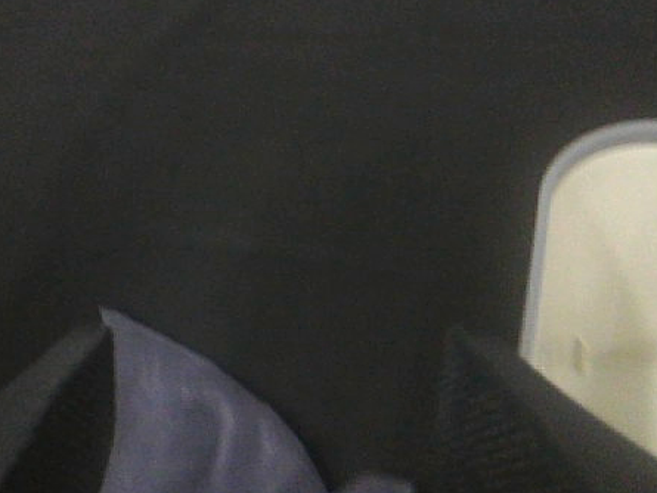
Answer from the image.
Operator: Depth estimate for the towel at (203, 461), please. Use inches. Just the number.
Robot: 18.3
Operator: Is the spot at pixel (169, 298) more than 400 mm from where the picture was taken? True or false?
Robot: true
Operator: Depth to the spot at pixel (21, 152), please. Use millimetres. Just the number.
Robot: 666
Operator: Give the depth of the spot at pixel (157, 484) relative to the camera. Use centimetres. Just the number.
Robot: 46.1
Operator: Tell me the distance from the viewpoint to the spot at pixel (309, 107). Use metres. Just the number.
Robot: 0.631
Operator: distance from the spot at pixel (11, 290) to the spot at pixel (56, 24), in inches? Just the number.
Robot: 13.6
